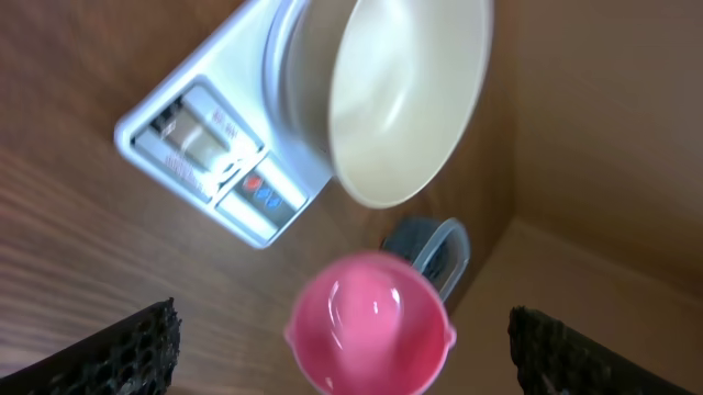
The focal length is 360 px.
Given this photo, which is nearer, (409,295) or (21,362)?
(409,295)

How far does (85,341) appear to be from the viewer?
0.228 ft

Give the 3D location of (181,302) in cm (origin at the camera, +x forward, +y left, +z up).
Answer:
(28.6, 13.8, -8.4)

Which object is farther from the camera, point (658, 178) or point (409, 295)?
point (658, 178)

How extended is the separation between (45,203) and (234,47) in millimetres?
137

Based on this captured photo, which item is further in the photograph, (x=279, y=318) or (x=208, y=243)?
(x=279, y=318)

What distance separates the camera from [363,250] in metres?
0.459

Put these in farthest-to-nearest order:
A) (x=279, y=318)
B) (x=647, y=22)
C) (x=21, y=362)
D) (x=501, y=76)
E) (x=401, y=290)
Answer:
(x=501, y=76) → (x=647, y=22) → (x=279, y=318) → (x=21, y=362) → (x=401, y=290)

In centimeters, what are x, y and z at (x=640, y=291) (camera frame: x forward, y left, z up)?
(81.6, -66.9, -21.5)

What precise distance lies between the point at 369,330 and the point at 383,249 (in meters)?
0.313

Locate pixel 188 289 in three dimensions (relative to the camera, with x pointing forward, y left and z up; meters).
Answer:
(0.285, 0.132, -0.073)

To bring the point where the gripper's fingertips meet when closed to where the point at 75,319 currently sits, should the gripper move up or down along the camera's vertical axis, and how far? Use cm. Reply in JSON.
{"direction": "down", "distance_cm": 4.6}

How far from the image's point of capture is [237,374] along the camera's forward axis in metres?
0.375

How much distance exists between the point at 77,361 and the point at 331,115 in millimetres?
140

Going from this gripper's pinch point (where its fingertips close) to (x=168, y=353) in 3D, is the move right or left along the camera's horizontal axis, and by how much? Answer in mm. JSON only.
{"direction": "left", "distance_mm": 47}

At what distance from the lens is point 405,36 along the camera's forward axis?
0.914 feet

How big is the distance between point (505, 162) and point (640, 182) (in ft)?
0.750

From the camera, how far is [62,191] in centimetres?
19.7

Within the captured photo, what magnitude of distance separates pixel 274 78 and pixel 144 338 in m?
0.181

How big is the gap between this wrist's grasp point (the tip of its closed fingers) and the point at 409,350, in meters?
0.098

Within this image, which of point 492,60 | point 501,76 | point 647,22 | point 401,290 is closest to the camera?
point 401,290

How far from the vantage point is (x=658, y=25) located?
0.414 m

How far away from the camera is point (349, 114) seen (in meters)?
0.285

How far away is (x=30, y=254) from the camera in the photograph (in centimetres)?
19.8

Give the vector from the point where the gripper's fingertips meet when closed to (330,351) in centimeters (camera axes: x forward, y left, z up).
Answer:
(8.0, 1.0, -4.2)

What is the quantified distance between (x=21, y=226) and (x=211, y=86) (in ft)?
0.416

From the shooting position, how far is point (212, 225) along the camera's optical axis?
0.278m
